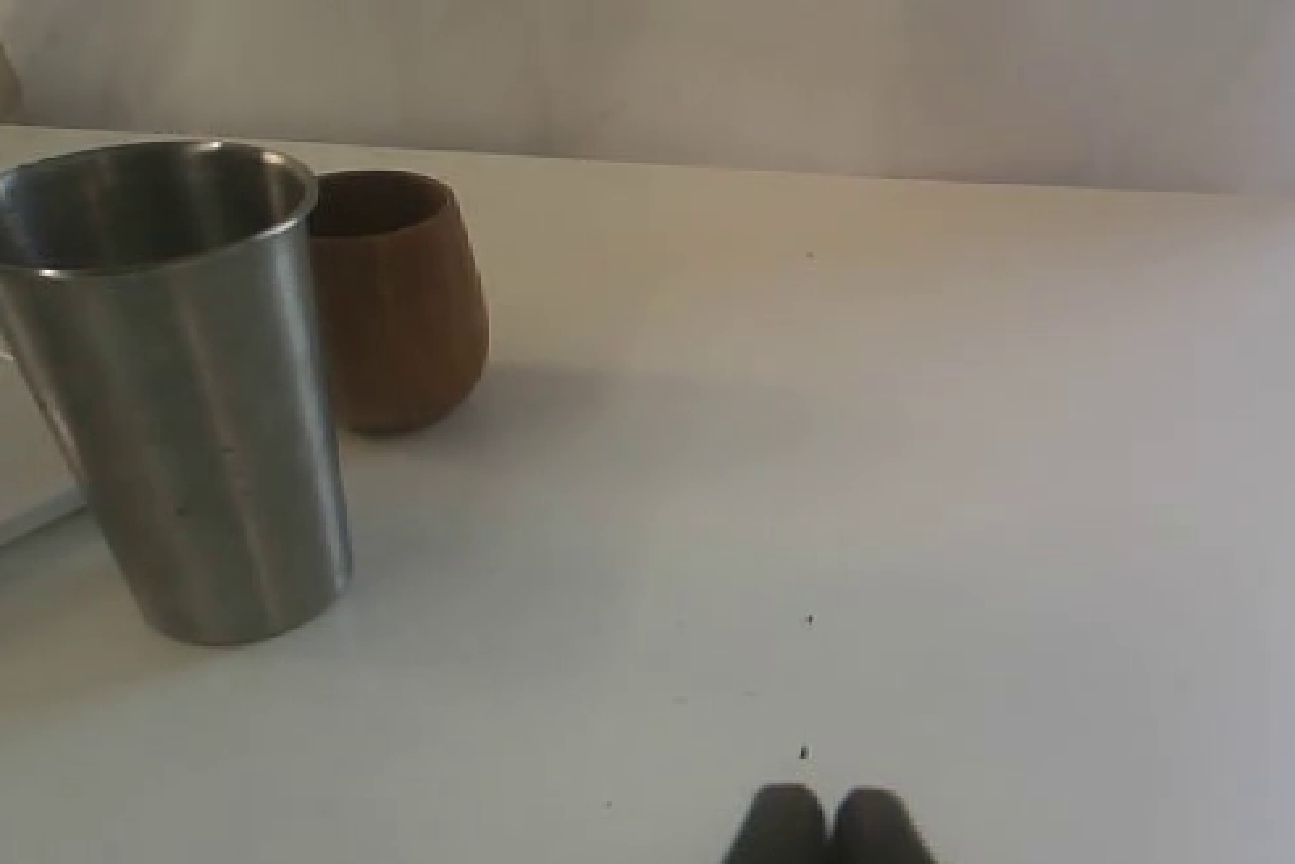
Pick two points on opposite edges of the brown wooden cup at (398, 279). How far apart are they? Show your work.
Actual span: about 9.2 cm
Edges: (382, 171), (420, 428)
Span in the image = sqrt((420 - 382)^2 + (428 - 171)^2) = 260 px
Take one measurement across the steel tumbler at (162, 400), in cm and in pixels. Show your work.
Actual span: about 13.5 cm
Edges: (138, 145), (185, 642)
Span in the image = sqrt((185 - 138)^2 + (642 - 145)^2) = 499 px
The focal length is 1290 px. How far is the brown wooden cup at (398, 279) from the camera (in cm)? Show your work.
Depth = focal length * actual span / span in the image = 1290 * 9.2 / 260 = 45.6 cm
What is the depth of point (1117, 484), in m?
0.448
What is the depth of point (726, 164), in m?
0.706
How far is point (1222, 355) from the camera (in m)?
0.531
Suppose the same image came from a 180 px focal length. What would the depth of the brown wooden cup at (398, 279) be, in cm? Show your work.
Depth = focal length * actual span / span in the image = 180 * 9.2 / 260 = 6.4 cm
